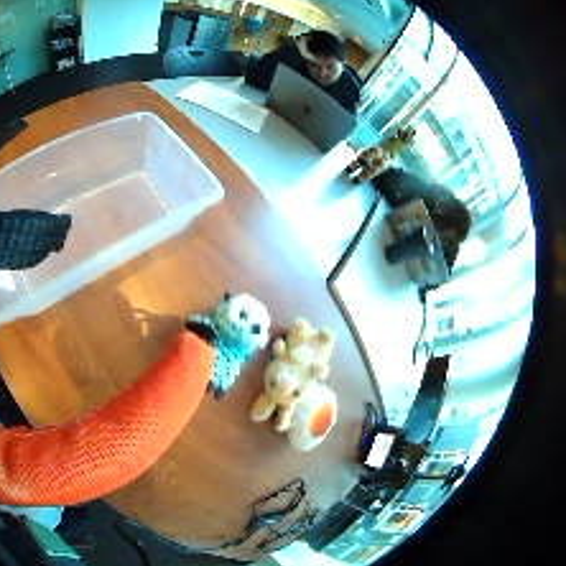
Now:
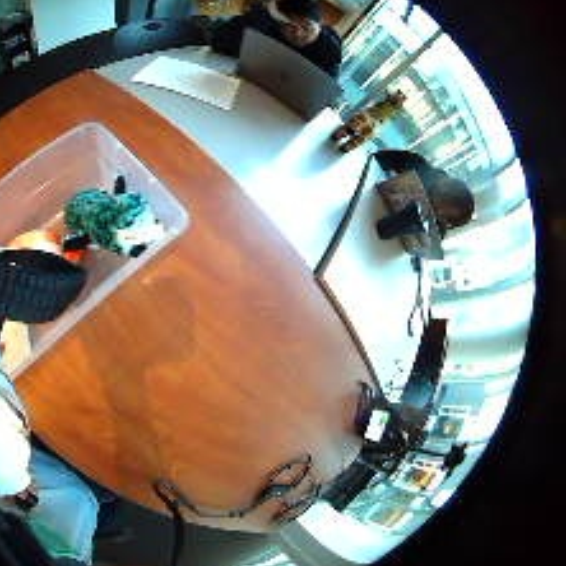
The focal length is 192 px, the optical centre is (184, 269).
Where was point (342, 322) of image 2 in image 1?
[353, 337]
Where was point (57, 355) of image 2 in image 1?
[59, 309]
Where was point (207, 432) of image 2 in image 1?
[206, 429]
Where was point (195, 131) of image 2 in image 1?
[227, 144]
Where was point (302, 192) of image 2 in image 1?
[317, 209]
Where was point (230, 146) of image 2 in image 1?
[257, 161]
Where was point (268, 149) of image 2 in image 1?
[290, 172]
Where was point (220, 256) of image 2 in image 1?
[241, 246]
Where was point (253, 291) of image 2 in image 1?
[269, 284]
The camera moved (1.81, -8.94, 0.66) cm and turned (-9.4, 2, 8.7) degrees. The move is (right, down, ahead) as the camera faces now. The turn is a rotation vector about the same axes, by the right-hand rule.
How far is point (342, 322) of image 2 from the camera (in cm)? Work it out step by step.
Same point in image 1: (353, 337)
Lens distortion: too large to triangulate
Estimated depth ≈ 36.5 cm
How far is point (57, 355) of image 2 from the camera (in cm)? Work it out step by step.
Same point in image 1: (59, 309)
Lens distortion: too large to triangulate
Estimated depth ≈ 25.2 cm
